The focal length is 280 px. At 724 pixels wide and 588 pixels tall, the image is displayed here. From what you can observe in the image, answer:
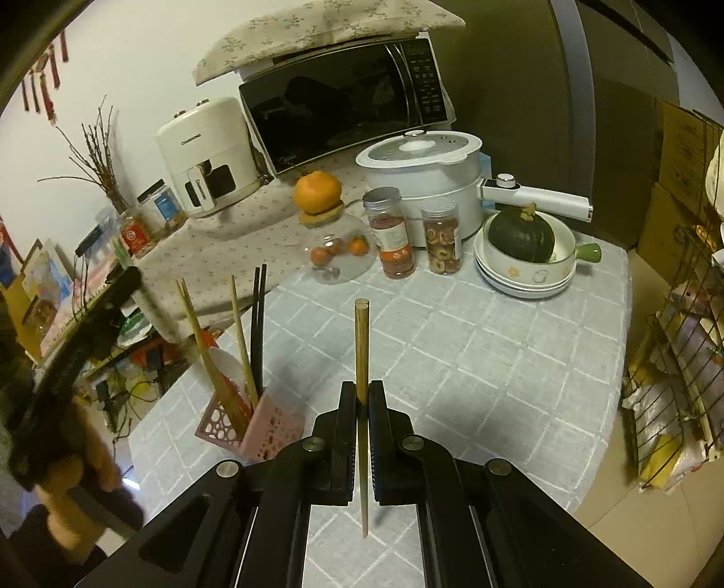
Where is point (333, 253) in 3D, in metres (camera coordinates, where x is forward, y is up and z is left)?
(0.480, 0.114, 0.053)

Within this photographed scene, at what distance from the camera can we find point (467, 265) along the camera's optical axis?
1.463ft

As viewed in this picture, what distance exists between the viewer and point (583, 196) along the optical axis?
1.439 ft

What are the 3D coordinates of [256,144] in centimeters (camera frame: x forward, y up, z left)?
(54.8, 42.5, 26.2)

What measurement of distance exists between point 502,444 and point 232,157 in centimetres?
76.5

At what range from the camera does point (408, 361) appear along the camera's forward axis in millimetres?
358

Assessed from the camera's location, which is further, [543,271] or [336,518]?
[543,271]

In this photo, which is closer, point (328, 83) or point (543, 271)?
point (543, 271)

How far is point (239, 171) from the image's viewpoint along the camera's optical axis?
1.881 feet

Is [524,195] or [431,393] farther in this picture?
[524,195]

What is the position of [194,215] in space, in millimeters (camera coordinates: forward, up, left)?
(605, 271, 449)

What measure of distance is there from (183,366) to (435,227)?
0.952 metres

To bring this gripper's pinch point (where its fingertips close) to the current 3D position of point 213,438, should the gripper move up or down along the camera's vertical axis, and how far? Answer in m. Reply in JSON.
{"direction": "down", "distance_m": 0.090}

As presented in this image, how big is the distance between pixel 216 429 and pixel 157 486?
23.1 centimetres

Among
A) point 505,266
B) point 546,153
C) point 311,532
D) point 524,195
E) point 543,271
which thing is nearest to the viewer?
point 311,532

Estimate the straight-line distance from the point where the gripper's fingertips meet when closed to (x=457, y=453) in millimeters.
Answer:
199

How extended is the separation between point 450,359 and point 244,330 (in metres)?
0.367

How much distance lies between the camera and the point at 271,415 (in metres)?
0.272

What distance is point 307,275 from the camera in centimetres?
54.9

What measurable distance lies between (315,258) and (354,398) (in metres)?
0.407

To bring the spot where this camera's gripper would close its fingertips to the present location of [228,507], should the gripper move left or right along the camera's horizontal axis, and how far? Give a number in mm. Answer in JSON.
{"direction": "left", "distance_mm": 35}

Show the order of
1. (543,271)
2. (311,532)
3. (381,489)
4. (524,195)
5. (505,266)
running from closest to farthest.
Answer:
(381,489) → (311,532) → (543,271) → (505,266) → (524,195)

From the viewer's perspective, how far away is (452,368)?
0.333m

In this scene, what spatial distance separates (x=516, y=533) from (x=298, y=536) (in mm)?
51

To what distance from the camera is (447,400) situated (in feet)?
1.010

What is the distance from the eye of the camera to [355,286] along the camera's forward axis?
48.5 centimetres

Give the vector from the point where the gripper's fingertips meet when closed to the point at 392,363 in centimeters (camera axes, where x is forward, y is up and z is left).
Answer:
(23.3, -2.4, -3.6)
